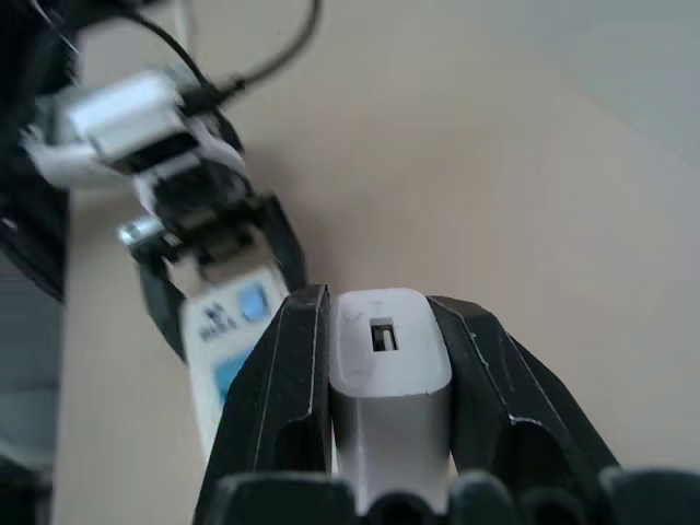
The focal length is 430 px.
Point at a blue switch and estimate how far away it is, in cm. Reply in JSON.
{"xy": [254, 305], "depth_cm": 21.9}
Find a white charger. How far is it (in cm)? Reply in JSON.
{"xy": [389, 360], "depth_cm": 7.7}
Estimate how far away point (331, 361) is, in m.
0.078
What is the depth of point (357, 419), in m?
0.073
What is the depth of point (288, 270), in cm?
22.9
